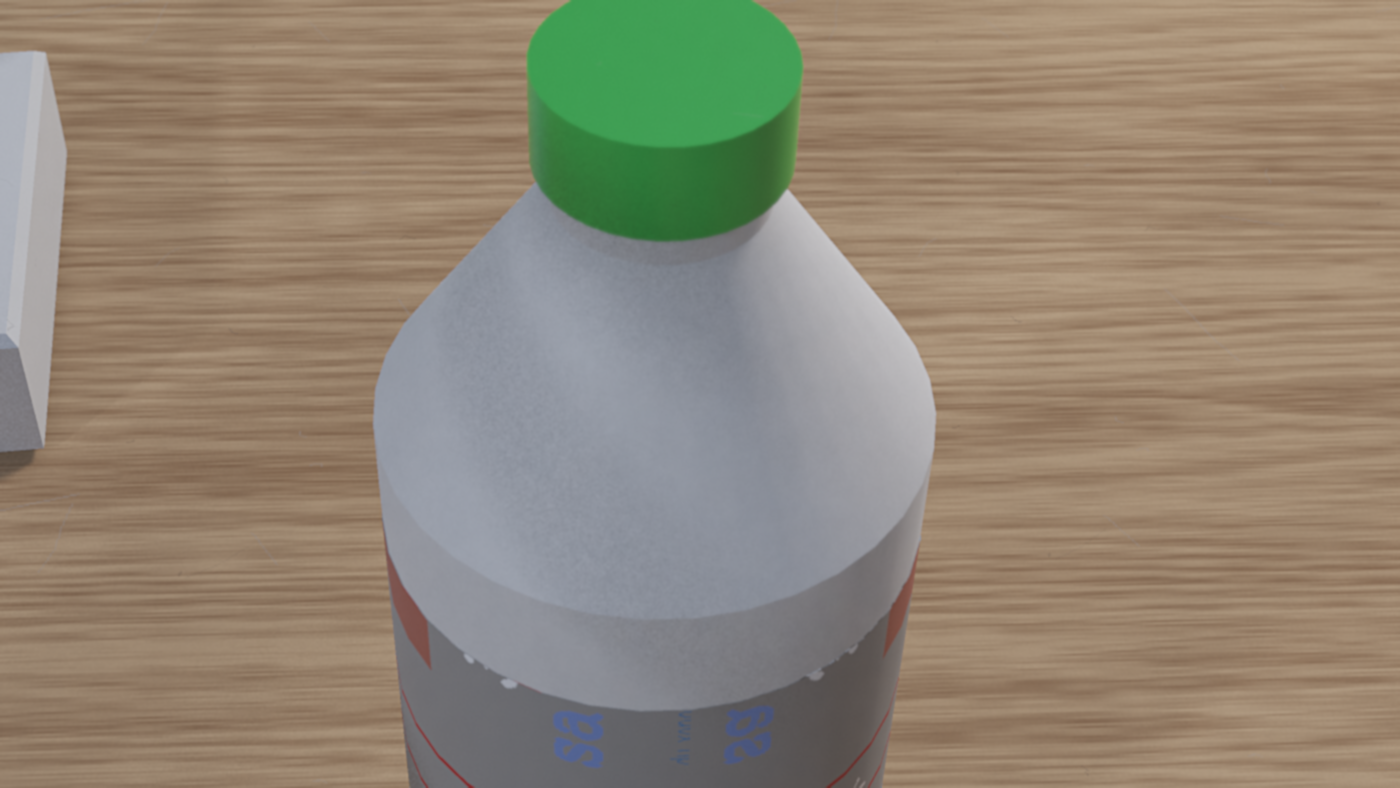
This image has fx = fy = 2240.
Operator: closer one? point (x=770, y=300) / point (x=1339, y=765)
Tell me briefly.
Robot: That would be point (x=770, y=300).
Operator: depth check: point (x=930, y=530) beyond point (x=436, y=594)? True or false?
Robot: True.
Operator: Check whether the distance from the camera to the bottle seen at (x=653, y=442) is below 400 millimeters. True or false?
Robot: True.
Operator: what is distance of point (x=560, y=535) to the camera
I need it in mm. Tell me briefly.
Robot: Point (x=560, y=535) sits about 254 millimeters away.
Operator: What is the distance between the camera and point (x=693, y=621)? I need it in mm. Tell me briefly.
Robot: 255 millimeters, roughly.
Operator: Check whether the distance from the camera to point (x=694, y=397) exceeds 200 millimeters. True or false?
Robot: True.
